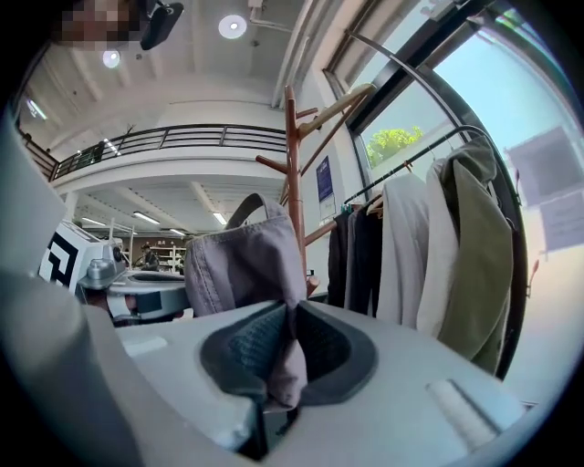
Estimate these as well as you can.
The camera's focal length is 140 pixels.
Which one's nearer, point (279,113) or point (280,178)?
Answer: Point (280,178)
Depth of point (206,154) from the viewer? [feet]
Answer: Roughly 5.4 ft
How far off is point (178,191) from whoever took this picture? [feet]
Answer: Roughly 7.4 ft
Tell me which of point (198,132) and point (400,306) sits nearer to the lens.
Answer: Point (400,306)
